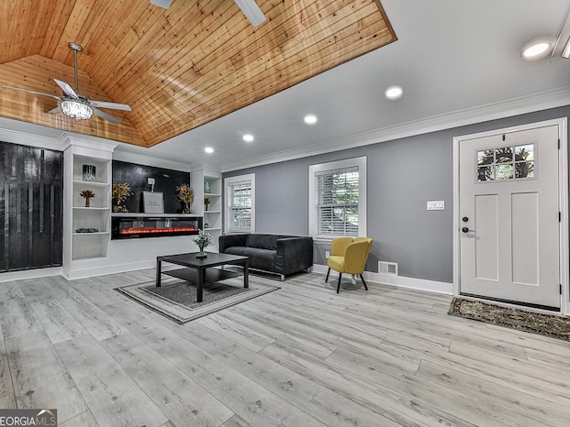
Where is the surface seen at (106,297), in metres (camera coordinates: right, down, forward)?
(-2.39, 1.13, 3.39)

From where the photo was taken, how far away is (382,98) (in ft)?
9.99

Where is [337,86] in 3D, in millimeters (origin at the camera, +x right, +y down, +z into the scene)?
(584, -1420, 2792)

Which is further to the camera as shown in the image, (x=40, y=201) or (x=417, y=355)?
(x=40, y=201)

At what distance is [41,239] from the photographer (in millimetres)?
4497

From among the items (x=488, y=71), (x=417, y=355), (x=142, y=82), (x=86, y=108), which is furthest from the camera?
(x=142, y=82)

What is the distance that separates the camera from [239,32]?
2576mm

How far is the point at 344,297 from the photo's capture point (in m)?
3.42

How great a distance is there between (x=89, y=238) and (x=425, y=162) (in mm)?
6334

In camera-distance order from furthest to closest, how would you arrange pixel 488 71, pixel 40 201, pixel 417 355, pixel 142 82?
pixel 40 201
pixel 142 82
pixel 488 71
pixel 417 355

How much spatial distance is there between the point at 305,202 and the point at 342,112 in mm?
2119

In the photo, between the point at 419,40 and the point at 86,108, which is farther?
the point at 86,108

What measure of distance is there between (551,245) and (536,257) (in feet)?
0.63

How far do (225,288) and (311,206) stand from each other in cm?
228

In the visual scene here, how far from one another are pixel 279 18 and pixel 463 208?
128 inches

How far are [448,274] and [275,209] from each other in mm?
3454

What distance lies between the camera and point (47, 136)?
4.46 metres

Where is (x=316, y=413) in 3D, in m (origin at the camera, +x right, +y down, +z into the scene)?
(0.17, 1.11, 1.40)

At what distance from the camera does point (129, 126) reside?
15.9 ft

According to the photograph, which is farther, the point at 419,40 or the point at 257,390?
the point at 419,40

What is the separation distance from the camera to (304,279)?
14.3 feet

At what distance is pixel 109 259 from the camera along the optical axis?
4.89 meters

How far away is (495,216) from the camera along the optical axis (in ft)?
10.5
